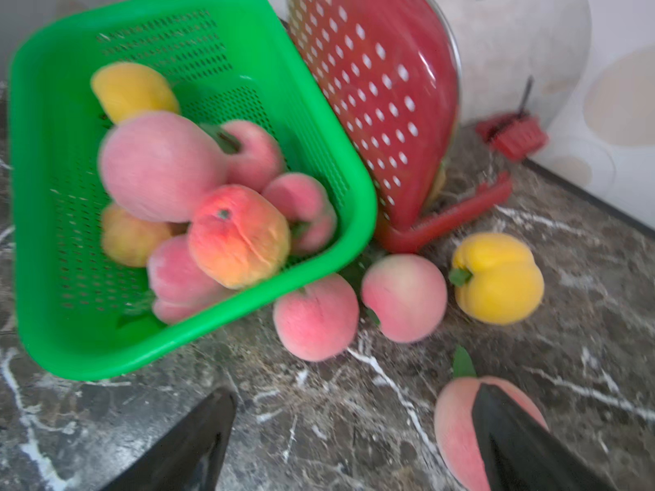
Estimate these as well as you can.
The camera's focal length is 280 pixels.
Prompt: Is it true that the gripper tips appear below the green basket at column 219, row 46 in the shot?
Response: yes

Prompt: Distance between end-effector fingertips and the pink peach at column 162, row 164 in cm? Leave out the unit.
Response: 19.4

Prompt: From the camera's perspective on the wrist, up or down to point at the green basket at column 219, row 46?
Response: up

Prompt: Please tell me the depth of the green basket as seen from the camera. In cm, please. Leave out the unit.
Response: 36.9

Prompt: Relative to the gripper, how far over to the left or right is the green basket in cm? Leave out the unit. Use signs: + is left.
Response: 18.7

